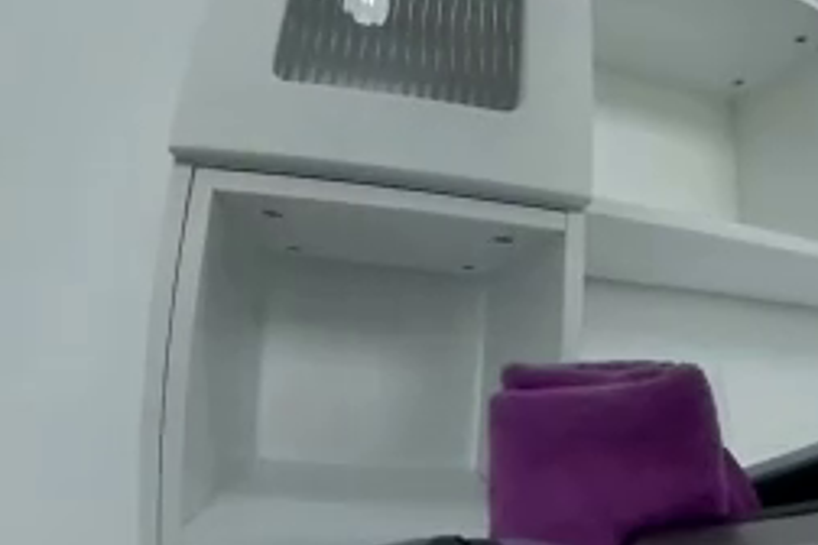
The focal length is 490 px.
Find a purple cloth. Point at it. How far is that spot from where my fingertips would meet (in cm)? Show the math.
Where the fingertips would meet: pixel (492, 522), depth ~ 11.0 cm
Purple cloth: pixel (598, 449), depth ~ 12.8 cm
Ahead = object depth - fingertip depth = 12.8 - 11.0 = 1.8 cm
Right of the fingertips ~ 3.0 cm
Down from the fingertips ~ -1.2 cm
Straight-line distance = sqrt(ahead**2 + right**2 + down**2) = sqrt(1.8**2 + 3.0**2 + (-1.2)**2) = 3.7 cm
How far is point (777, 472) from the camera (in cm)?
13.6
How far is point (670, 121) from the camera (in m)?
0.669
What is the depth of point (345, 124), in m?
0.313
